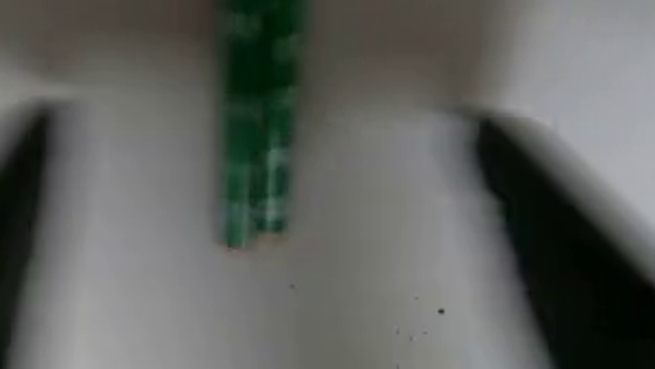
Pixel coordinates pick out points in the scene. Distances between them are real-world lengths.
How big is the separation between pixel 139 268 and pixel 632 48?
0.111 metres

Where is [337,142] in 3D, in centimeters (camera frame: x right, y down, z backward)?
(0.2, -0.9, -14.8)

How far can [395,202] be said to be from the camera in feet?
0.516

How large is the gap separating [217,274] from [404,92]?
2.33 inches

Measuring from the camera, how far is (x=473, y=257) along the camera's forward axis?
0.167 meters

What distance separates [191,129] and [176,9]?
0.025 m

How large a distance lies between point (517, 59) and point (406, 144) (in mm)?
27

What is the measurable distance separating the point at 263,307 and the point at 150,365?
3.4cm

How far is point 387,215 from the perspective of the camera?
15.9cm

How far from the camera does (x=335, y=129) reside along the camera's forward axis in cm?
14.7

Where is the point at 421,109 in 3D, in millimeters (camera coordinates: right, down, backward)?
(18, -15, -146)

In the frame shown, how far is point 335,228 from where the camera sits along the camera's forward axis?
0.159 m

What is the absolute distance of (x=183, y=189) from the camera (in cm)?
15.1

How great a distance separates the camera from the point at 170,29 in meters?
0.132

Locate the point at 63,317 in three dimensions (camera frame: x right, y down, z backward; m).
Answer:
(-0.063, 0.032, -0.166)

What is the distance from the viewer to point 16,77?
0.134 metres

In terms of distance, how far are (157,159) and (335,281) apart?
50mm

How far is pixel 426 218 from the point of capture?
16.0 cm
